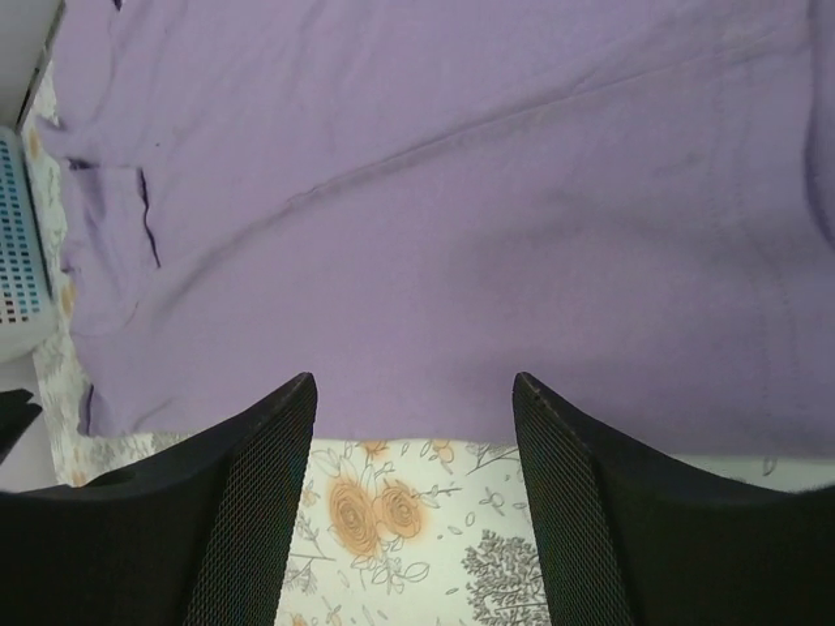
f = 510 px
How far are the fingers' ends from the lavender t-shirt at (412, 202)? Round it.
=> 10 centimetres
